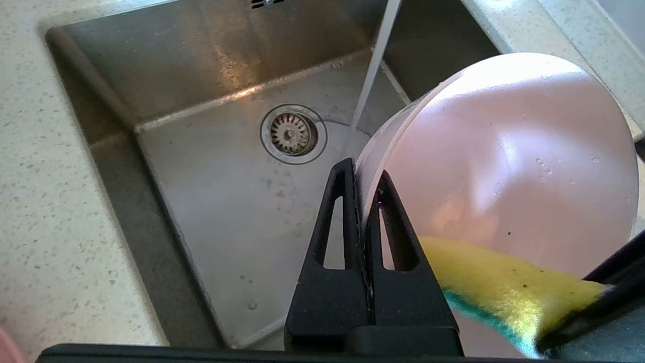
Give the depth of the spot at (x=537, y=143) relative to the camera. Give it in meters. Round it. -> 0.16 m
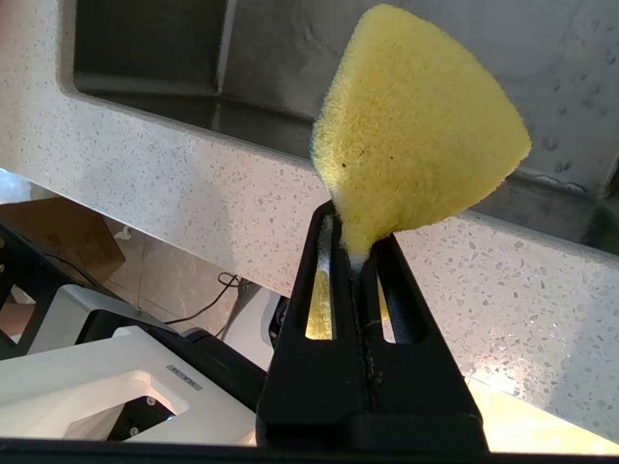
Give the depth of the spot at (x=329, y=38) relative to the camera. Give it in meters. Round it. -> 0.48 m
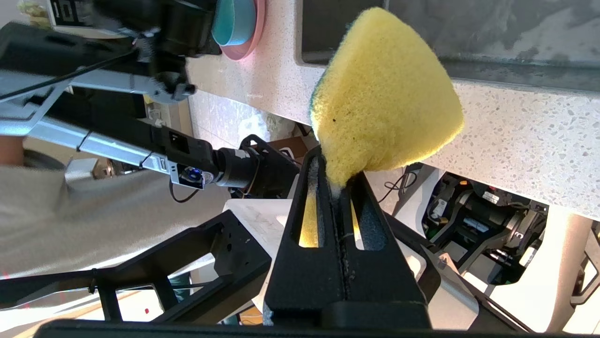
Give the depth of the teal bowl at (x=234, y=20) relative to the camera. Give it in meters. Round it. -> 0.54 m
